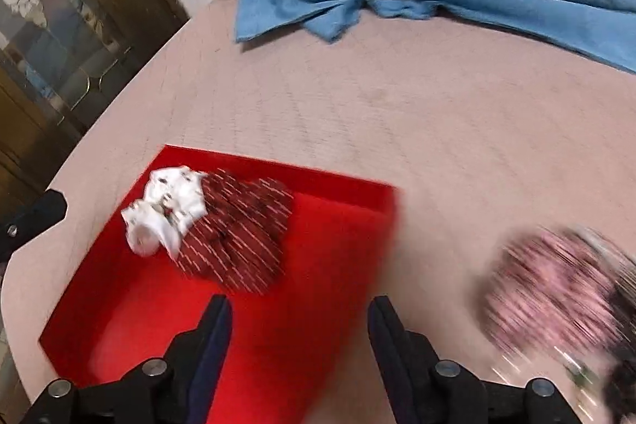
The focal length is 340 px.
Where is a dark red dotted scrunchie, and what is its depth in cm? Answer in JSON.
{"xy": [239, 237], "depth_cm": 21.9}
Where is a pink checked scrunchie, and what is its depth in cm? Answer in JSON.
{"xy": [556, 292], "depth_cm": 12.9}
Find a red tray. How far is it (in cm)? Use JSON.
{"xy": [141, 330], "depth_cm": 23.7}
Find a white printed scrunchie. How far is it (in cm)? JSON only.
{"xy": [165, 210], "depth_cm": 25.7}
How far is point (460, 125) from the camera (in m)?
0.247
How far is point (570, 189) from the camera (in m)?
0.181
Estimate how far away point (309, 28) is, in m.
0.405
